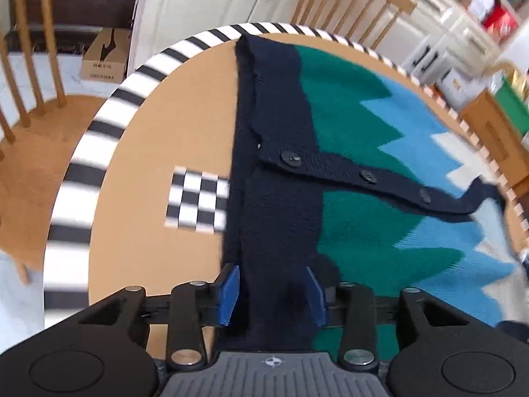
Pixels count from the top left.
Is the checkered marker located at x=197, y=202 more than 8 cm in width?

no

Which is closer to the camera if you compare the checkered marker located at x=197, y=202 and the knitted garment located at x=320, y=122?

the checkered marker

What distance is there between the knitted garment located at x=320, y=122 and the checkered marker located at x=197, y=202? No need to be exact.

approx. 0.18 m

